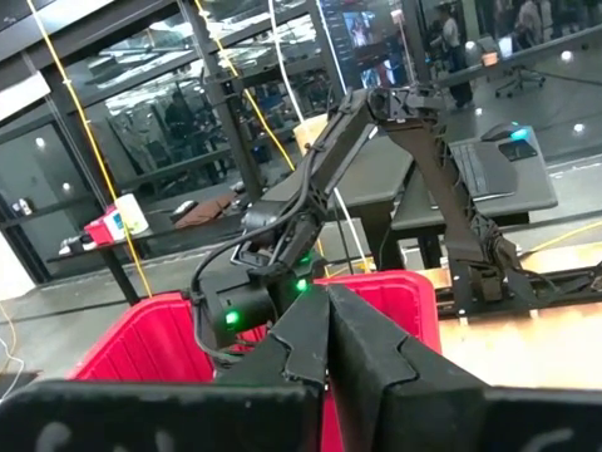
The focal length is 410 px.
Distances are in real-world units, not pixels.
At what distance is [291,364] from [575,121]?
388.3 cm

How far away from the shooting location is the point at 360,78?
96.3cm

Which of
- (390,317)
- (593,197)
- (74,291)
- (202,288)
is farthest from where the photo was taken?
(74,291)

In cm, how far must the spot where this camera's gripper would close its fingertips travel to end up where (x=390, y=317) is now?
45.2

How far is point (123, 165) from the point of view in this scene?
432.6cm

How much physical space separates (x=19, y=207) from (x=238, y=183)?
3.65 meters

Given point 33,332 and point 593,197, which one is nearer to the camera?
point 593,197

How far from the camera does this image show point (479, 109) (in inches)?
130.23

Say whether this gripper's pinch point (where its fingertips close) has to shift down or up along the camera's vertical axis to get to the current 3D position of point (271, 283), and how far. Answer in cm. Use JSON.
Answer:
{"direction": "down", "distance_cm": 3.8}

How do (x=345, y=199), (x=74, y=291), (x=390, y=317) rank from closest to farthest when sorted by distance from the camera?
(x=390, y=317), (x=345, y=199), (x=74, y=291)

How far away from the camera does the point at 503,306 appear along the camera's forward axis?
68.5 centimetres

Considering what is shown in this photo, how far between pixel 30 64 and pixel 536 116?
184.46 inches

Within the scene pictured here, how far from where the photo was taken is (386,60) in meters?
1.12

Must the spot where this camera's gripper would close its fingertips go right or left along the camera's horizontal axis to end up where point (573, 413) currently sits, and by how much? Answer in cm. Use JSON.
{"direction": "right", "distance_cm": 1.7}

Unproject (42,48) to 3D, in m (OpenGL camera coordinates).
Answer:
(-2.526, 1.731, -3.861)

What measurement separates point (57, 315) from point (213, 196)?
7.788ft

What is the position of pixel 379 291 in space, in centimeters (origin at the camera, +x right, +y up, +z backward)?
(10.1, -8.5, -52.6)

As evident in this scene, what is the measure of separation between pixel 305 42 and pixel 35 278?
437.7cm

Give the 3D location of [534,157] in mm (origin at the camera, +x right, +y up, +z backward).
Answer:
(609, 178, -1071)

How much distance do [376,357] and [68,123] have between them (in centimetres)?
485.6

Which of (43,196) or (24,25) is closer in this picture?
(24,25)

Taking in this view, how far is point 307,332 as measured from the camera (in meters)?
0.07

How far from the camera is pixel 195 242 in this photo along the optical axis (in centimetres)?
397.7

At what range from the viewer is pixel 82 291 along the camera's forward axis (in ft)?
13.71

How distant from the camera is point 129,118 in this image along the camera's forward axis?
409.6 cm

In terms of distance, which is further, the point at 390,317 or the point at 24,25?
the point at 24,25

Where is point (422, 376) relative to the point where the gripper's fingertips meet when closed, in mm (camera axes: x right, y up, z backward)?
(11, -2, 50)
